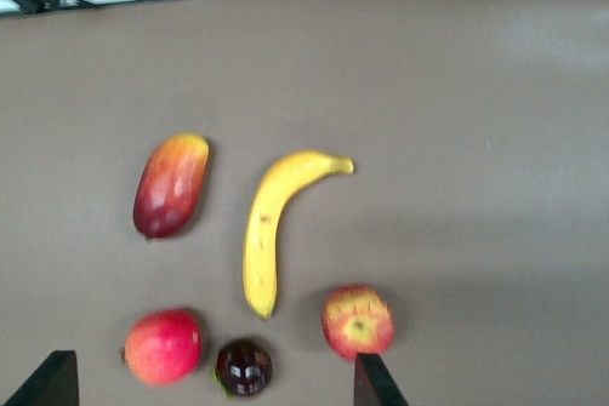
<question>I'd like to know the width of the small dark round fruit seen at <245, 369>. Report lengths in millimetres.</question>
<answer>~58 millimetres</answer>
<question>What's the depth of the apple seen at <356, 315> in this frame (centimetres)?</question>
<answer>~44.8 centimetres</answer>
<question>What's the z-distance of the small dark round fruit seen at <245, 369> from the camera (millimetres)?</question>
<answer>~470 millimetres</answer>
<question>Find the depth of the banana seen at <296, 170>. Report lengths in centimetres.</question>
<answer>~49.2 centimetres</answer>
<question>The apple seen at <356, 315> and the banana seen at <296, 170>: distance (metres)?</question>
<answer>~0.157 metres</answer>
